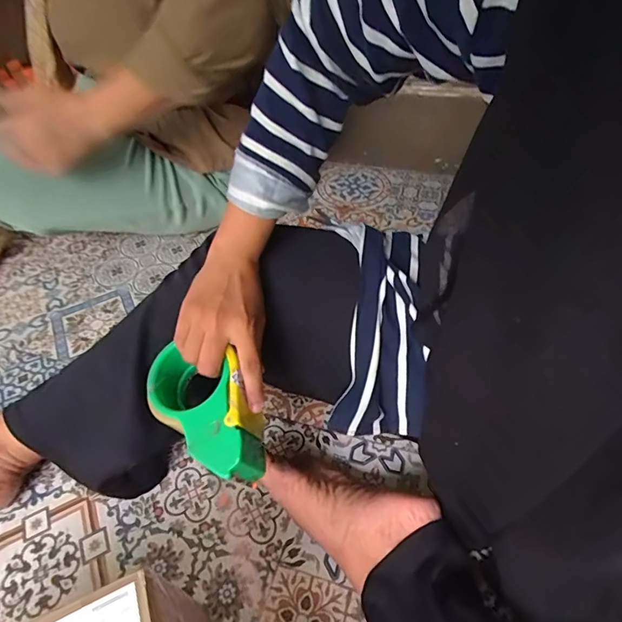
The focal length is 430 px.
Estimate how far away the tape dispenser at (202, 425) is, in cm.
36.4
